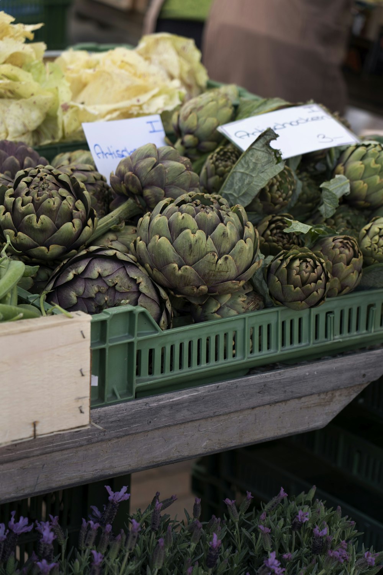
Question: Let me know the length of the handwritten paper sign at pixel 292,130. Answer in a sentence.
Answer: The actual length of the handwritten paper sign at pixel 292,130 is close to 5.5 in.

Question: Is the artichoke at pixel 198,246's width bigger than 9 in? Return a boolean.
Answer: false

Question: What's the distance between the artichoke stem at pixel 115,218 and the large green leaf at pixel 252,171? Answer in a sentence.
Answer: The large green leaf at pixel 252,171 lies at a distance from the artichoke stem at pixel 115,218 of about 5.6 in.

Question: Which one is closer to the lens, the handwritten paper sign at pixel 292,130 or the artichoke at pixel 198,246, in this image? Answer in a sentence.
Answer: Out of the handwritten paper sign at pixel 292,130 and the artichoke at pixel 198,246, closest to the camera is the artichoke.

